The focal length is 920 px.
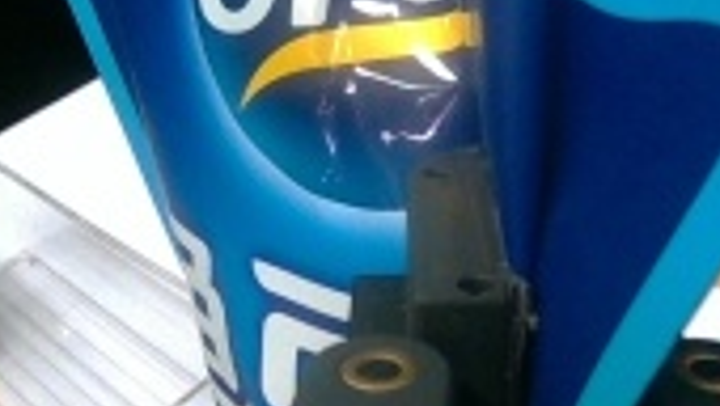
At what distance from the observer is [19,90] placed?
1.368 metres

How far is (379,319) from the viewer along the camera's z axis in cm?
9.1

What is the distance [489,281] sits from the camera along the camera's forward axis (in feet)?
0.268

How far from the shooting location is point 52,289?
20.60 inches

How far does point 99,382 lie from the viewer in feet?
1.503

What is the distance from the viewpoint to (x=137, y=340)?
0.477m

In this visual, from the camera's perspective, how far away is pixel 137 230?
0.558 m
